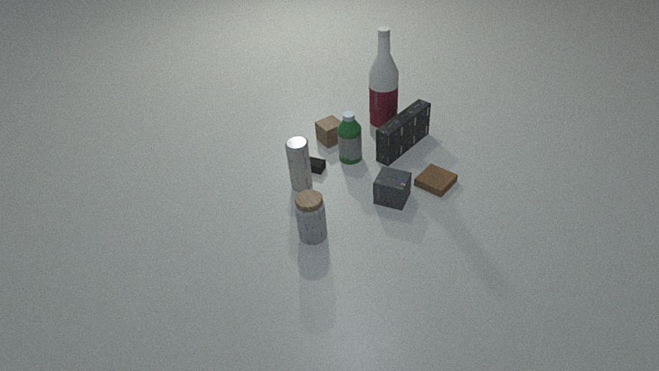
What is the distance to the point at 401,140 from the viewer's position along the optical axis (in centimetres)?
123.4

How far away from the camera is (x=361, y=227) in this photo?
1.08 m

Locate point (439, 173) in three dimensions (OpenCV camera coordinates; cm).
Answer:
(26.7, -2.9, 116.8)

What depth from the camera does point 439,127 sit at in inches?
53.21

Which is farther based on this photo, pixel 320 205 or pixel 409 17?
pixel 409 17

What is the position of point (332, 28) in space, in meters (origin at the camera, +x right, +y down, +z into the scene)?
(0.010, -0.627, 1.923)

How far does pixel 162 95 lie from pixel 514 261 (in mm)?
1208

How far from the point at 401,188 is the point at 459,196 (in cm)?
15.9

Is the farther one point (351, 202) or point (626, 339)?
point (351, 202)

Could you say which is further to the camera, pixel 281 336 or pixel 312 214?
pixel 312 214

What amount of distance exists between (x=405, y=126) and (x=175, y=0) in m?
1.60

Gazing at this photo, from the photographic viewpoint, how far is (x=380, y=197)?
1111mm

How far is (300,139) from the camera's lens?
3.677 feet

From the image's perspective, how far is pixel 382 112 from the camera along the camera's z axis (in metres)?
1.27

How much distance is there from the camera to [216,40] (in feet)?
6.26

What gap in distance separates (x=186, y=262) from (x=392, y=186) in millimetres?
479

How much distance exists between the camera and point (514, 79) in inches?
59.93
